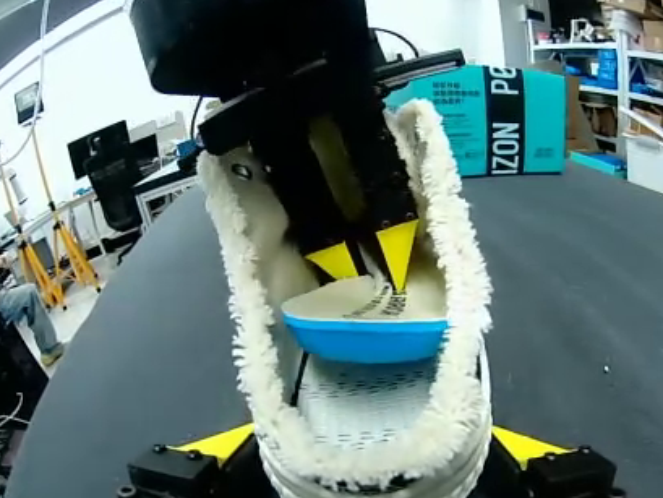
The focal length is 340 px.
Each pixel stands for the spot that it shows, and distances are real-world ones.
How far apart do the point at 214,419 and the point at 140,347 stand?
9.0 cm

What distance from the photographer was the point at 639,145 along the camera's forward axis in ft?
3.203

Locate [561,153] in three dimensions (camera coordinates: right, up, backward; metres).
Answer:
(0.316, 0.149, -0.390)

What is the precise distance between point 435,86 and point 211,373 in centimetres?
36.4

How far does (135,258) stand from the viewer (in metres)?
0.334

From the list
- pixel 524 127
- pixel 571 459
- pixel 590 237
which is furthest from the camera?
pixel 524 127

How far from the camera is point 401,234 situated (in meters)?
0.148

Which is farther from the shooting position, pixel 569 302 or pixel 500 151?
pixel 500 151

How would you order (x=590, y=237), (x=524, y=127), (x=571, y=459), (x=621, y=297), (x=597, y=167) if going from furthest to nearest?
(x=597, y=167), (x=524, y=127), (x=590, y=237), (x=621, y=297), (x=571, y=459)

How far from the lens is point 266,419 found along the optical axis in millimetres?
73

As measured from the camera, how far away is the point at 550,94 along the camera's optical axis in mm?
354

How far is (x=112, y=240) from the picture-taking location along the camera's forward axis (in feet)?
9.996

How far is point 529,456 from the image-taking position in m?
0.067

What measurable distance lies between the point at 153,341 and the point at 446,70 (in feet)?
0.707

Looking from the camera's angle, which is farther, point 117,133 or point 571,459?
point 117,133

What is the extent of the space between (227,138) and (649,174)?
1.668 metres

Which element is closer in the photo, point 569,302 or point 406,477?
point 406,477

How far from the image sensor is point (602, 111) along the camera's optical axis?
6.927 feet

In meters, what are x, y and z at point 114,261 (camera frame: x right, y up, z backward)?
(-2.147, -0.045, -2.875)

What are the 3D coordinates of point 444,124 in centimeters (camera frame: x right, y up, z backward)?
(12.9, 15.2, -37.1)

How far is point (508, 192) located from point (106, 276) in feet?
10.505

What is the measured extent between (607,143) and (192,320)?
3.386 meters

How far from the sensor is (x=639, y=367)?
0.332 ft
